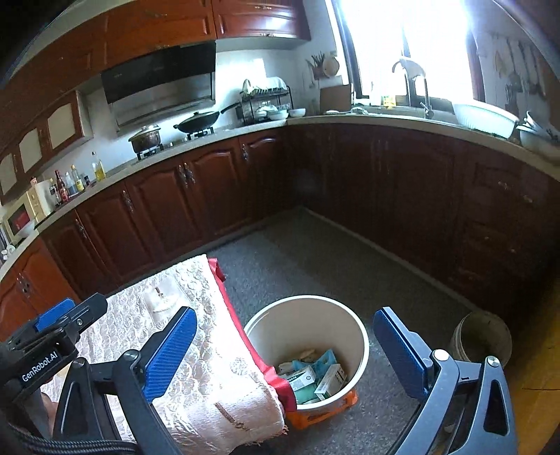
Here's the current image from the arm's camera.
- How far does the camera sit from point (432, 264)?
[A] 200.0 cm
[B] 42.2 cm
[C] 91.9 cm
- C
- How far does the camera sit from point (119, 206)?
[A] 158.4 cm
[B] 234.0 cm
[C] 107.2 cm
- C
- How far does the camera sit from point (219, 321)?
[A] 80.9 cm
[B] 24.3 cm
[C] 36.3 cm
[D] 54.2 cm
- C
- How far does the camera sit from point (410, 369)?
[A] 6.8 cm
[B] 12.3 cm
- A
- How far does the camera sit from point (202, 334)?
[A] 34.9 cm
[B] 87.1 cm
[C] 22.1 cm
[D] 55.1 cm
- A
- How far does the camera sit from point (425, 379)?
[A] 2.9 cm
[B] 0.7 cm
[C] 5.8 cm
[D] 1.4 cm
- C
